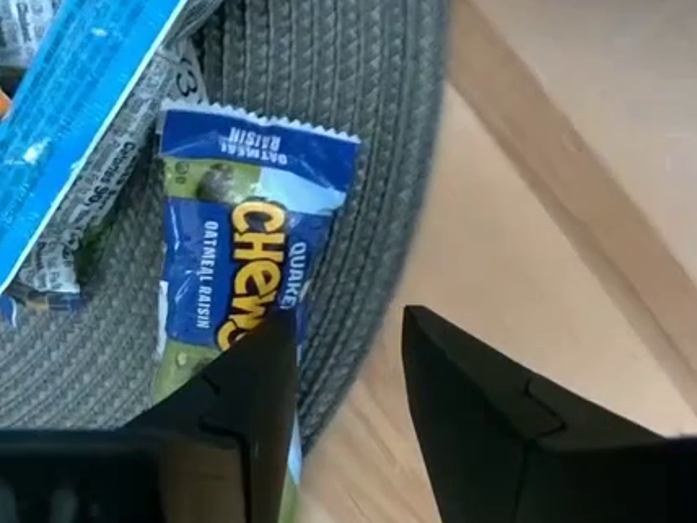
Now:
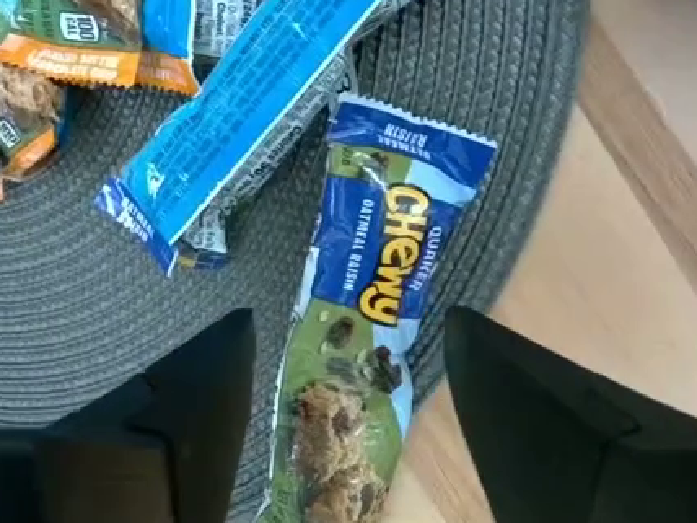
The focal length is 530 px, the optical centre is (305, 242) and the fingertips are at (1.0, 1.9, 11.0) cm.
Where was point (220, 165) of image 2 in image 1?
[41, 197]
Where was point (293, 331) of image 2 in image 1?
[155, 377]
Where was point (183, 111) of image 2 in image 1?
out of view
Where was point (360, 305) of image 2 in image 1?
[219, 344]
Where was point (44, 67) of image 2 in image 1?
out of view
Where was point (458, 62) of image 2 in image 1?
[313, 48]
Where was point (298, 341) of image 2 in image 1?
[160, 389]
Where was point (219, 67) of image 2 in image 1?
[25, 81]
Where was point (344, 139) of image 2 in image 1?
[178, 152]
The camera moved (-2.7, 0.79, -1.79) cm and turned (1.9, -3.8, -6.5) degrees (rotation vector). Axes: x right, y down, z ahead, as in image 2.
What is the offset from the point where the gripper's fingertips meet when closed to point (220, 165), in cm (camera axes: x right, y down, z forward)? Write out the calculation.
Same point in image 1: (41, 197)
Lens distortion: small
Corrected for the turn = (41, 197) rotated by (-1.9, 3.8, 6.5) degrees = (90, 189)
Parallax in x = 90 - 220 = -130 px
Pixels from centre = 90 - 305 = -215 px
Depth = (focal length * move right - pixels from centre * move ahead) / parallax = (530 * (-2.7) - (-215) * (-1.79)) / (-130) = (-1431 - 384.85) / (-130) = -1815.85 / (-130) = 14.0 cm
Right of the camera = (x - centre x) * depth / focal length = (220 - 305) * 14.0 / 530 = -2.2 cm
Down from the camera = (y - centre y) * depth / focal length = (165 - 242) * 14.0 / 530 = -2.0 cm
Offset = (right, down, depth) - fingertips = (-2.2, -2.0, 14.0) - (1.0, 1.9, 11.0) = (-3.2, -3.9, 3.0) cm
Is that point where the fingertips would close? no
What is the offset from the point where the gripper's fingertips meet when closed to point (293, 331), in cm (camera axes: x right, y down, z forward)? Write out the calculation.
Same point in image 1: (155, 377)
Lens distortion: small
Corrected for the turn = (155, 377) rotated by (-1.9, 3.8, 6.5) degrees = (176, 378)
Parallax in x = 176 - 293 = -117 px
Pixels from centre = 176 - 305 = -129 px
Depth = (focal length * move right - pixels from centre * move ahead) / parallax = (530 * (-2.7) - (-129) * (-1.79)) / (-117) = (-1431 - 230.91) / (-117) = -1661.91 / (-117) = 14.2 cm
Right of the camera = (x - centre x) * depth / focal length = (293 - 305) * 14.2 / 530 = -0.3 cm
Down from the camera = (y - centre y) * depth / focal length = (331 - 242) * 14.2 / 530 = 2.4 cm
Offset = (right, down, depth) - fingertips = (-0.3, 2.4, 14.2) - (1.0, 1.9, 11.0) = (-1.3, 0.5, 3.2) cm
Is that point where the fingertips would close? no
